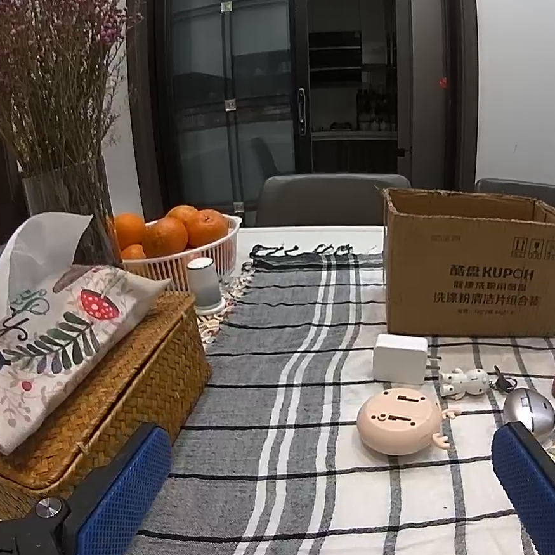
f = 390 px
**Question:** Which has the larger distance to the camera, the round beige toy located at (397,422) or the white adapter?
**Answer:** The white adapter is more distant.

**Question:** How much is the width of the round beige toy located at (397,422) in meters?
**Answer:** Around 0.071 meters across.

